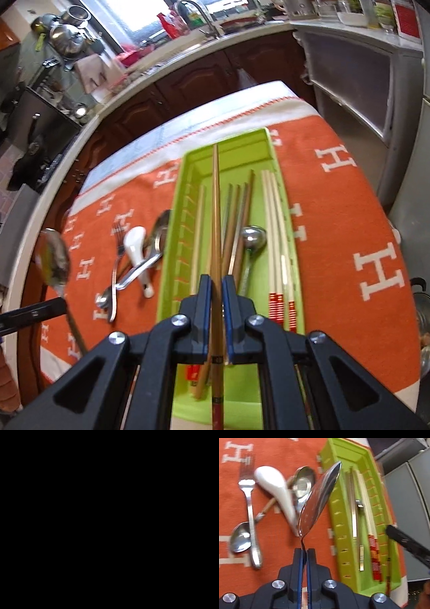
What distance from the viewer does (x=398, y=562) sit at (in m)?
0.277

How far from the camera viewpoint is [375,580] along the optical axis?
291 millimetres

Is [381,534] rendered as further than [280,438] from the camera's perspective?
Yes

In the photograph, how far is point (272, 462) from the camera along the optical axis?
0.777 feet

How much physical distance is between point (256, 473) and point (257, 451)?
0.050 meters

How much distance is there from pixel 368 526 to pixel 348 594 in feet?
0.830

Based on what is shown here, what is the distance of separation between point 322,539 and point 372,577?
0.133 m

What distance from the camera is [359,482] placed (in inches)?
13.30

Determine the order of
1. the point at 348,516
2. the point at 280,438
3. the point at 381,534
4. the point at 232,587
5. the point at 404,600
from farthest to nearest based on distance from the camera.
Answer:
the point at 404,600 > the point at 381,534 > the point at 280,438 > the point at 348,516 > the point at 232,587

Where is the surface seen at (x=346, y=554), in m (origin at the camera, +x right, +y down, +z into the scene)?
(0.033, 0.047, 0.237)

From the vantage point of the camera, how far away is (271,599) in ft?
0.228

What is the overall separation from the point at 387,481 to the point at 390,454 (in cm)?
14.2

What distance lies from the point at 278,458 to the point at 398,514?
649 mm

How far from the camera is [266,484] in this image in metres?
0.205

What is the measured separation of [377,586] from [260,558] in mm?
226

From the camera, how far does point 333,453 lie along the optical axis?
0.257 meters

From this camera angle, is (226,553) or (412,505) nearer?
(226,553)

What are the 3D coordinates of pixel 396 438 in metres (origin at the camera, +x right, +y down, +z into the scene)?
(0.370, -0.405, 0.645)

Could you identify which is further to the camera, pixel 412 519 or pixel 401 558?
pixel 412 519

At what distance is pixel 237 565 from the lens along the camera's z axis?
0.171 m

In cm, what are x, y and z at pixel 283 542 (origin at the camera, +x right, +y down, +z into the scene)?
(-5.7, 2.6, 21.4)

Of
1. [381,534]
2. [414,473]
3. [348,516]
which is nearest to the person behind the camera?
[348,516]

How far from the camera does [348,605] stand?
0.220ft
